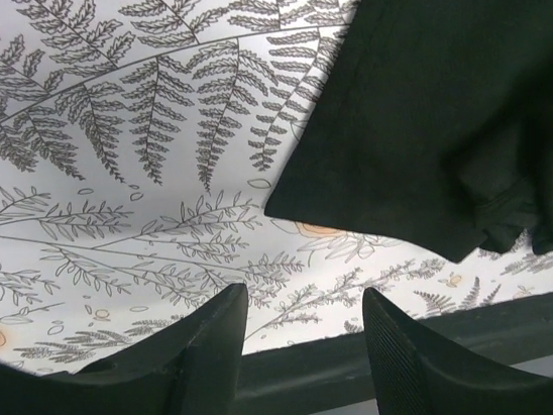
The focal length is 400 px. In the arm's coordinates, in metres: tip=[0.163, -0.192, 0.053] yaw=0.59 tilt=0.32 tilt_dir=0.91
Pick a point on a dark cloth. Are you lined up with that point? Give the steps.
Dark cloth: pixel (472, 122)
Spot straight below the gripper: (276, 226)
Gap right in the image ≈ 0.081 m
Gap up in the image ≈ 0.042 m
Image right, in the arm's axes = (cos(yaw), sin(yaw)) = (cos(0.59), sin(0.59)) = (0.831, 0.556)
Image up, in the arm's axes = (-sin(yaw), cos(yaw)) = (-0.556, 0.831)
Move = gap right × image right + gap up × image up = 0.081 × (0.831, 0.556) + 0.042 × (-0.556, 0.831) = (0.044, 0.080) m
Goal = tip + move = (0.163, -0.192) + (0.044, 0.080) = (0.207, -0.112) m
Distance to move = √(0.044² + 0.080²) = 0.091 m
Lined up (within 0.02 m)? 0.091 ≥ 0.02, so no
